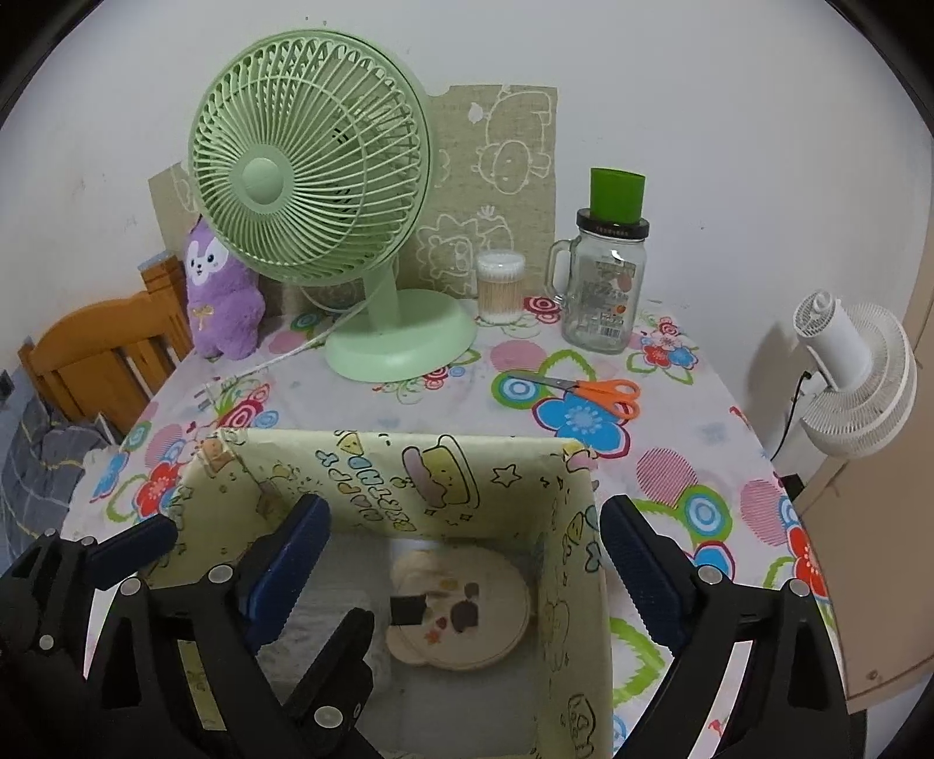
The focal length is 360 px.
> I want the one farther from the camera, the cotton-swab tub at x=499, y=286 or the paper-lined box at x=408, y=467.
cotton-swab tub
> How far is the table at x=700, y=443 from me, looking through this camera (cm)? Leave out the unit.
26.3
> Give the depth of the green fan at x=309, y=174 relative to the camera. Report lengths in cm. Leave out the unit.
18.3
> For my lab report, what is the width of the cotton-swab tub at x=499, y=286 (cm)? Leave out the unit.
5.1
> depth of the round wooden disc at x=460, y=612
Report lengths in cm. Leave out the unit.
17.0
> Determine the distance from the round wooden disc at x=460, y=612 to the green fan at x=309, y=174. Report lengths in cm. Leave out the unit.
27.8
